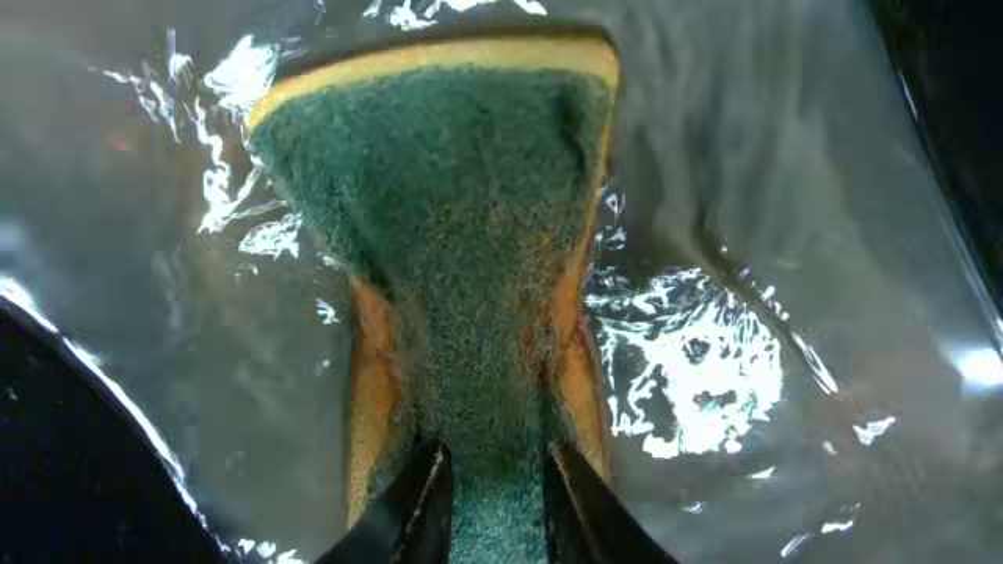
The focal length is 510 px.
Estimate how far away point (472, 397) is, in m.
0.093
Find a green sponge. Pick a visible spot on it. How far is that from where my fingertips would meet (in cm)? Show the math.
Where the fingertips would meet: at (495, 466), depth: about 9.5 cm
Green sponge: at (433, 155), depth: about 9.0 cm
Ahead = object depth - fingertip depth = 9.0 - 9.5 = -0.5 cm
Right of the fingertips: about -1.1 cm
Down from the fingertips: about -5.7 cm
Distance = sqrt(ahead^2 + right^2 + down^2) = sqrt((-0.5)^2 + (-1.1)^2 + (-5.7)^2) = 5.8 cm
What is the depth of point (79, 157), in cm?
9.7
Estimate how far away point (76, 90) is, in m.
0.094
